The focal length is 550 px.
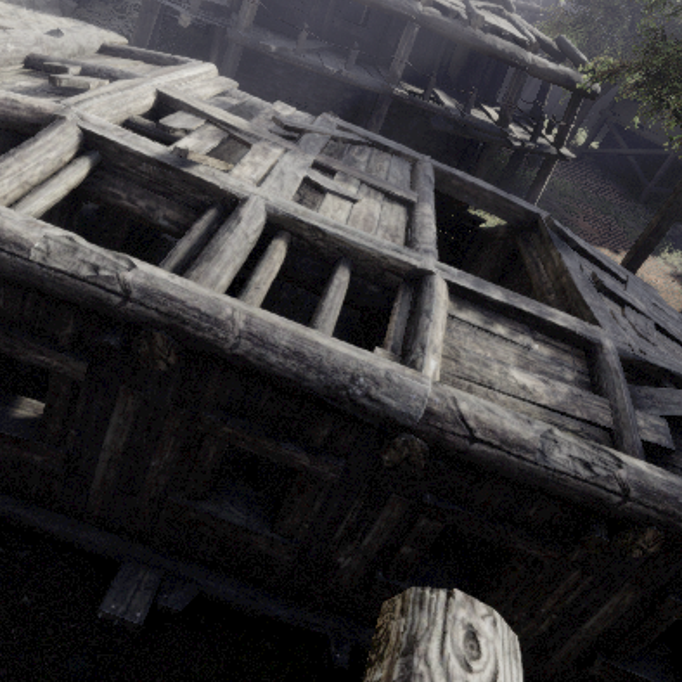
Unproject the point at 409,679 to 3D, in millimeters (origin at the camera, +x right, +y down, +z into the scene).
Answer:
(158, 772, 1375)

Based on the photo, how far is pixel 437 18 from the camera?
49.5ft

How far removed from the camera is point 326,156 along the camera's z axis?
26.8 ft

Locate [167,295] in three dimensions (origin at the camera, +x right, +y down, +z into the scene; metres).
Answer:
(-1.40, -0.39, 4.44)

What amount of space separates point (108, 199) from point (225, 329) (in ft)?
9.50

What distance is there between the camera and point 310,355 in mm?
4587

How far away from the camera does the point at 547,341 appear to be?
6.44 m

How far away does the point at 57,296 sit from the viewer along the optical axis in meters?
4.45

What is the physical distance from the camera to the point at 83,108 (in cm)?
618

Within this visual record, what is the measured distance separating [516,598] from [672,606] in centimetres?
135

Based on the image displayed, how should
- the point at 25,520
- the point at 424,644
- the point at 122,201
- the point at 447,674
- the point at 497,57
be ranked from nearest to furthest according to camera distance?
the point at 447,674, the point at 424,644, the point at 25,520, the point at 122,201, the point at 497,57

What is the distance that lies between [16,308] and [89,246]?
2.63ft

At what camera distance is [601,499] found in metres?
4.78

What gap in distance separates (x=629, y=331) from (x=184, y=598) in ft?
19.5

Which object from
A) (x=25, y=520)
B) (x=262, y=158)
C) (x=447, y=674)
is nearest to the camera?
(x=447, y=674)

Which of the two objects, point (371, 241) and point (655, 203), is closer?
point (371, 241)

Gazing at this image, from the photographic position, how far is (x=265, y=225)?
6.26 meters

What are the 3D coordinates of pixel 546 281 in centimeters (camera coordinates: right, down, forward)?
(328, -99, 878)

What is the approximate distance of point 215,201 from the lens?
6.16 m

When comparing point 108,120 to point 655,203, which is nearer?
point 108,120

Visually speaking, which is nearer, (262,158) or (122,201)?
(122,201)

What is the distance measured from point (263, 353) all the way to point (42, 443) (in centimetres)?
247

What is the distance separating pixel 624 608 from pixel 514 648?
4810mm
